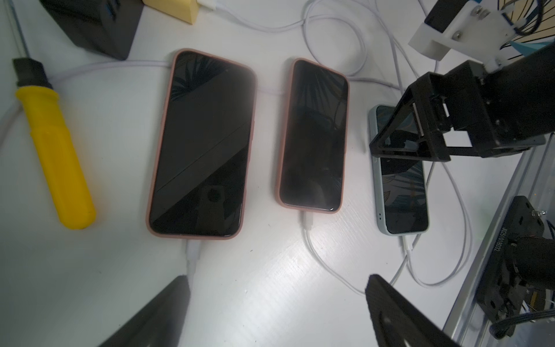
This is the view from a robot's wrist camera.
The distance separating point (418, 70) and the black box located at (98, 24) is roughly 36.6 cm.
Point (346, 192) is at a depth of 21.7 cm.
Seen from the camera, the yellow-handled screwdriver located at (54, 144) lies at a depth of 12.8 cm.
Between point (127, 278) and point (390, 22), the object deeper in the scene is point (390, 22).
